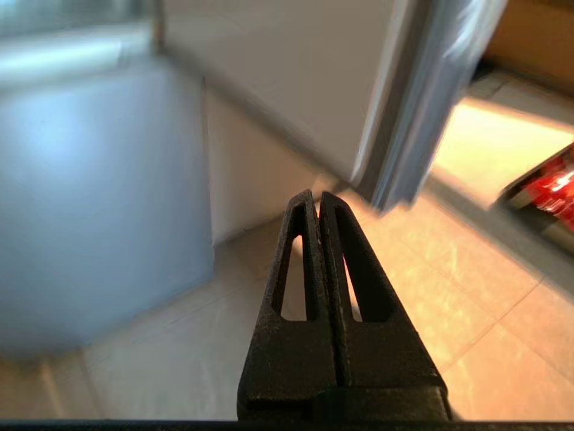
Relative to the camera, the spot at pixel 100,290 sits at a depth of 108 cm.
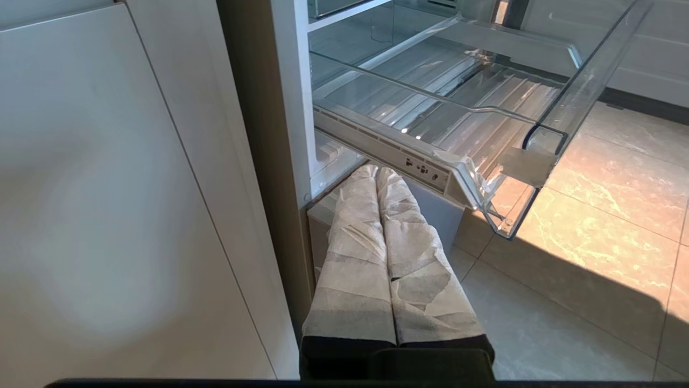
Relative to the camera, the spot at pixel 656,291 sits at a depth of 132 cm.
